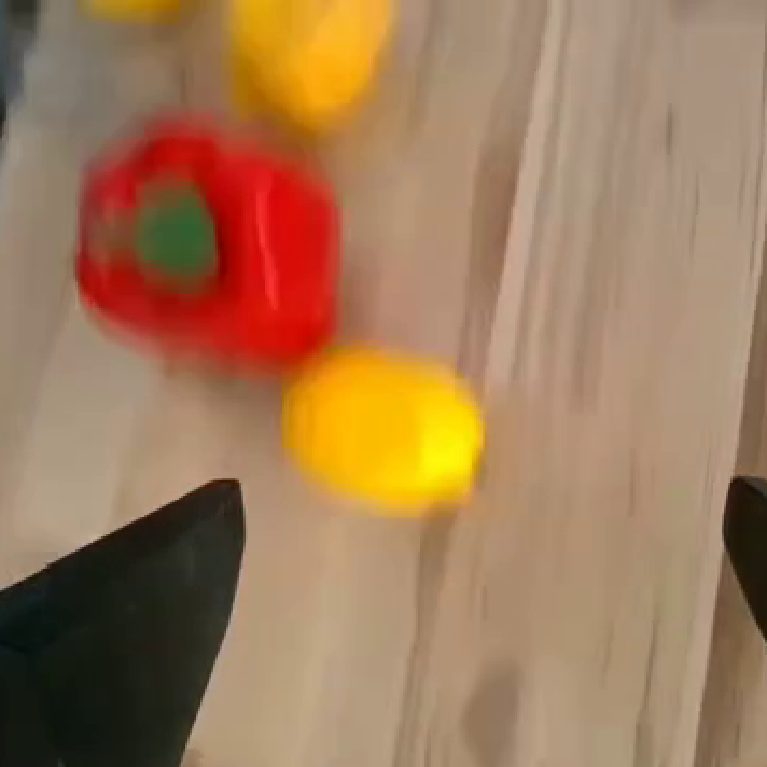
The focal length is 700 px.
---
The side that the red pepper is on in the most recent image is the left.
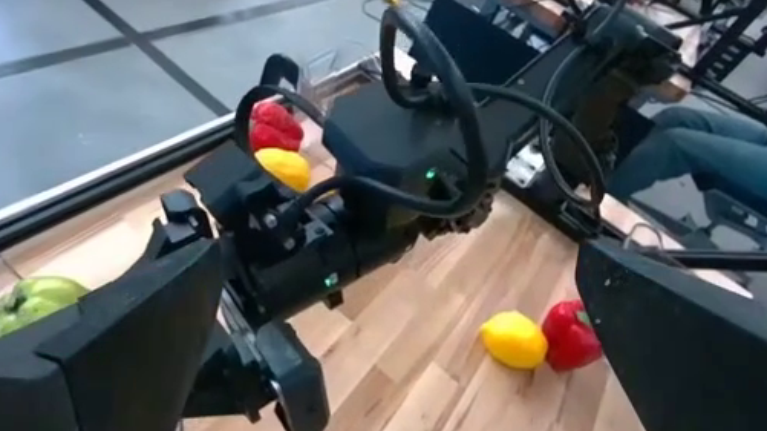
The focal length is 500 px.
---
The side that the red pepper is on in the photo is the right.
